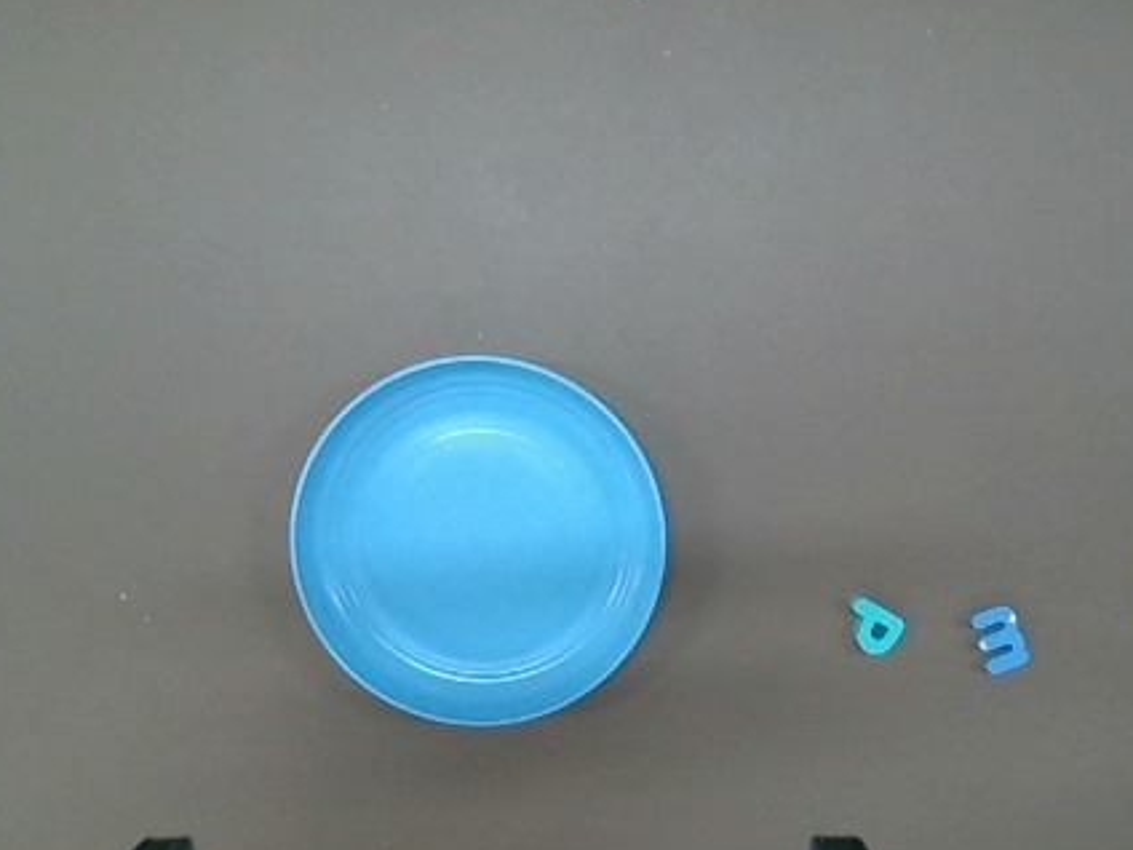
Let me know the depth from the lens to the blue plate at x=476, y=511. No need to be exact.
Approx. 22 inches.
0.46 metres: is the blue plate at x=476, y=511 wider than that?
No.
